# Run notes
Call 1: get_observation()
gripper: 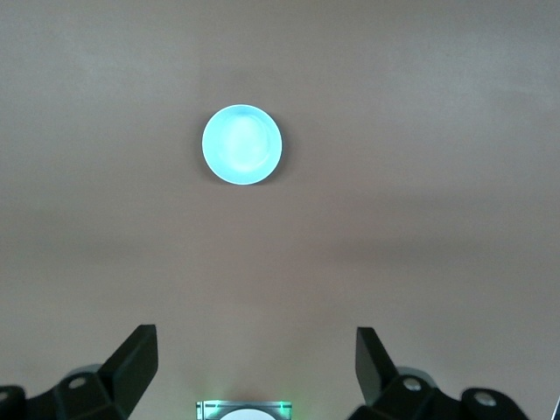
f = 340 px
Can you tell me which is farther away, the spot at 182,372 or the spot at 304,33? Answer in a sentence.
The spot at 182,372 is deeper.
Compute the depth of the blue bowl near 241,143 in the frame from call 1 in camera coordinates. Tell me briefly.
Approximately 55.1 centimetres.
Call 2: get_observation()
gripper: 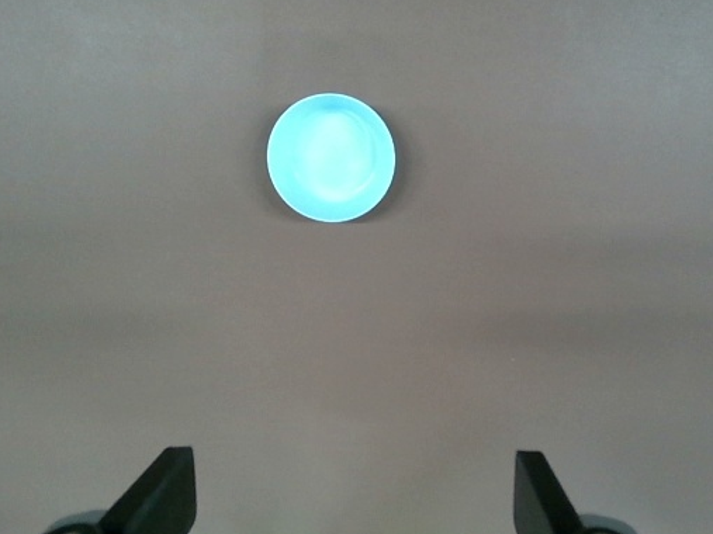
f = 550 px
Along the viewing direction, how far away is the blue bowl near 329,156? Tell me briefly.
Roughly 55.5 centimetres from the viewpoint.
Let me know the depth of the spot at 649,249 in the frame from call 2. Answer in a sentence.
The camera is 57.1 centimetres from the spot at 649,249 in the frame from call 2.
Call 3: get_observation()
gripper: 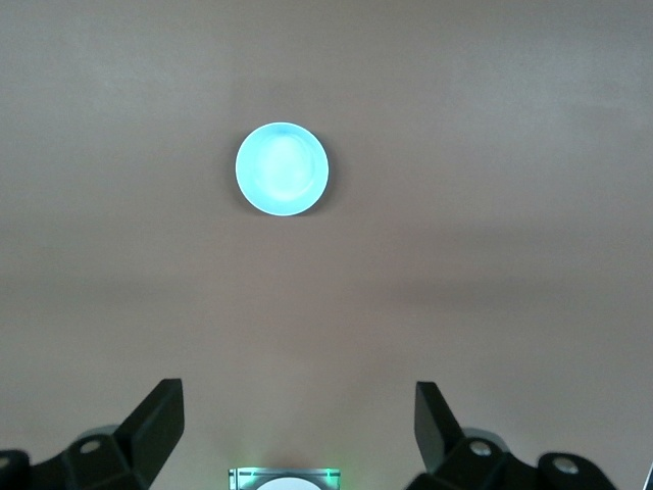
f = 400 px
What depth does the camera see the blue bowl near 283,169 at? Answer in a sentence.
It's about 55.3 centimetres away.
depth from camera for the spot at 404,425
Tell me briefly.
67.4 centimetres or so.
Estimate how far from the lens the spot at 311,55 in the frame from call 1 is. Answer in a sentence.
That's 52.3 centimetres.
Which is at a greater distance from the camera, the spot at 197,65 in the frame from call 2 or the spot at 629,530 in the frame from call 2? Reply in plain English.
The spot at 629,530 in the frame from call 2, by depth.
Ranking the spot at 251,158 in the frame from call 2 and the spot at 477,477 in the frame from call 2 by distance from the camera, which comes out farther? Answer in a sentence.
The farther one is the spot at 477,477 in the frame from call 2.
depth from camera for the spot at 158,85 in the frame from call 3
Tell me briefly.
Roughly 51.9 centimetres from the viewpoint.
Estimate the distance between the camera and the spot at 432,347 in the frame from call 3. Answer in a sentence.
The camera is 63.7 centimetres from the spot at 432,347 in the frame from call 3.
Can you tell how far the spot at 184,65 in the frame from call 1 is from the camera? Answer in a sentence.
That's 51.9 centimetres.
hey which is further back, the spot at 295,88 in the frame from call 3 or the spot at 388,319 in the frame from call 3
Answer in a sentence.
The spot at 388,319 in the frame from call 3 is further away.
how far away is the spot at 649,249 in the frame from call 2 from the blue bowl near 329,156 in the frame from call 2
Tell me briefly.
Roughly 35.9 centimetres in a straight line.
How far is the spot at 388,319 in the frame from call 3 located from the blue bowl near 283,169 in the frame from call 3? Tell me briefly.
About 27.9 centimetres apart.
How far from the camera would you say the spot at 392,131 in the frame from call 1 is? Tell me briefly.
Approximately 55.8 centimetres.
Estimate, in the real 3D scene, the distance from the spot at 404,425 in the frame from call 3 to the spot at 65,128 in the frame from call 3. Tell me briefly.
Just about 68.9 centimetres.
